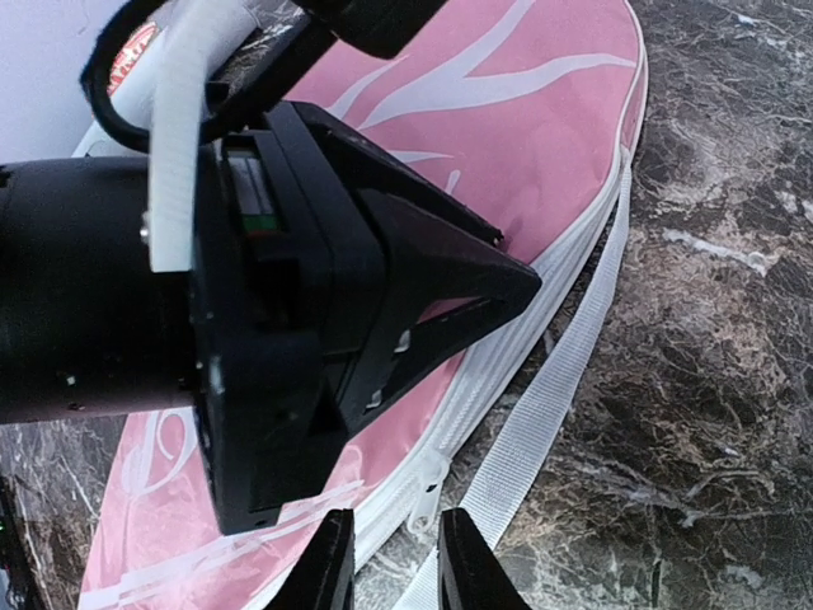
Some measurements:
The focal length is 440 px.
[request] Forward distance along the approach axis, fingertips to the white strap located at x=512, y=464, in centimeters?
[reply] Approximately 4.1 cm.
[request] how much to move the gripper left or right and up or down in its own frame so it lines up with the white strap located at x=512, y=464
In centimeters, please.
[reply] You'd move 4.0 cm to the right and 2.2 cm down.
